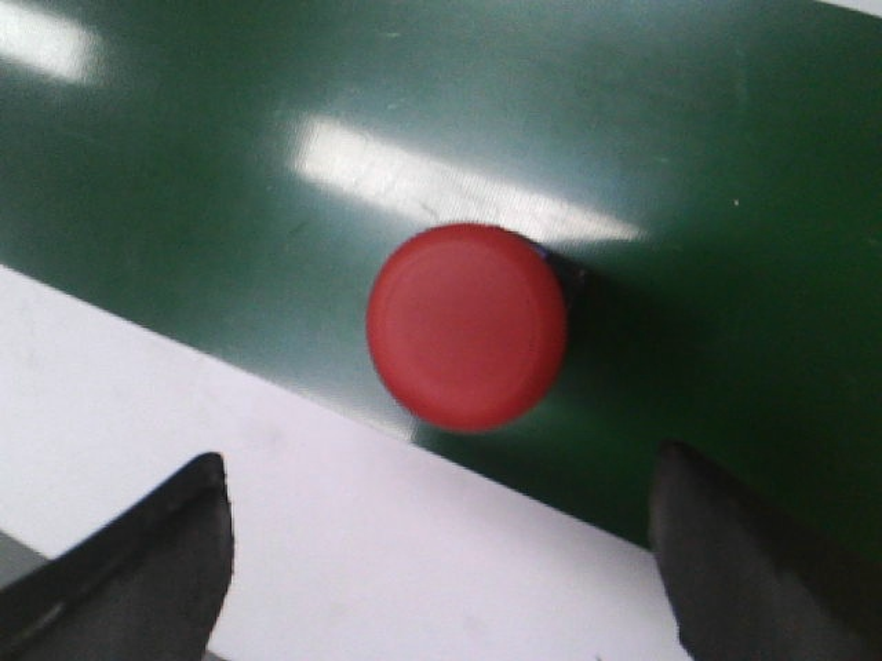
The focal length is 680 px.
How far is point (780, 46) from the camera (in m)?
0.176
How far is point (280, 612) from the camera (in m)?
0.301
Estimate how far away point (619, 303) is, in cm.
19.0
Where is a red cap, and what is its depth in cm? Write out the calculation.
Position in the image: (466, 325)
Edges: (431, 423), (502, 229)
Size in pixels = √((502 − 431)² + (423 − 229)²) = 207 px
Real size ≈ 3.5 cm
Depth = focal length × real size ÷ size in pixels = 680 × 3.5 ÷ 207 = 11.5 cm
